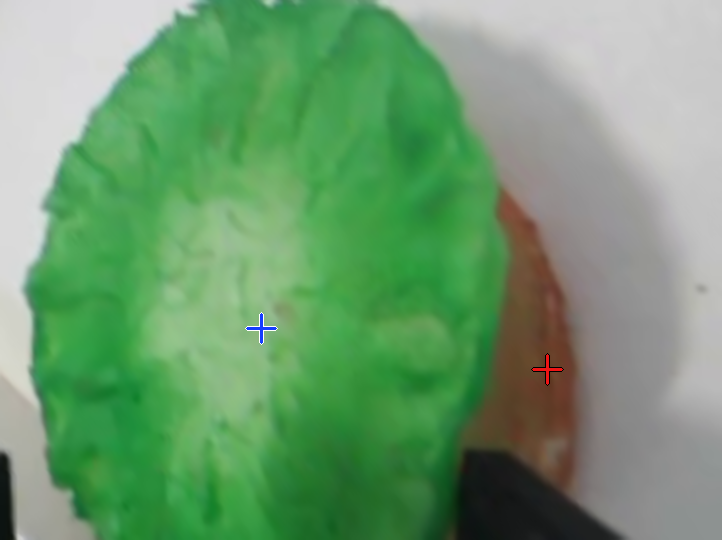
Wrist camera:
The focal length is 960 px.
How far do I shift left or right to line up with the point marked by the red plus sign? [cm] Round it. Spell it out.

five centimetres right

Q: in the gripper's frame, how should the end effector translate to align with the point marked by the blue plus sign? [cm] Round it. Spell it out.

zero centimetres right, two centimetres up

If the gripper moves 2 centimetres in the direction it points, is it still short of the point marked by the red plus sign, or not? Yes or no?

yes

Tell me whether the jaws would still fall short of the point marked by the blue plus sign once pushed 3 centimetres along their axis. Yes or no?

no

